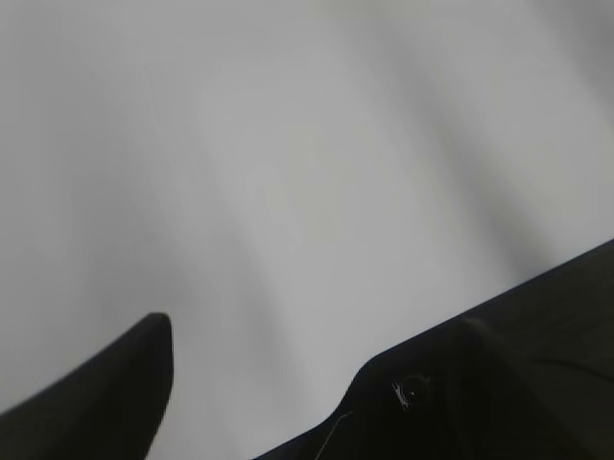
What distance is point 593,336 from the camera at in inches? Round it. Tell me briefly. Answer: The camera sees point 593,336 at a depth of 14 in.
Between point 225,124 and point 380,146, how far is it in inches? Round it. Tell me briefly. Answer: The segment joining point 380,146 and point 225,124 has a length of 5 in.
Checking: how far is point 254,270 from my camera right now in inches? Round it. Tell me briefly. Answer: The estimated depth of point 254,270 from the camera is 14 in.
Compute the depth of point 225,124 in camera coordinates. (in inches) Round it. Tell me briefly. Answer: The z-distance from the camera to point 225,124 is 16 in.
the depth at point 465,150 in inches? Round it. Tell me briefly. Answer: The z-distance from the camera to point 465,150 is 16 in.
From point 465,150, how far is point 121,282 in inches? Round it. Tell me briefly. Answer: The distance of point 465,150 from point 121,282 is about 12 in.
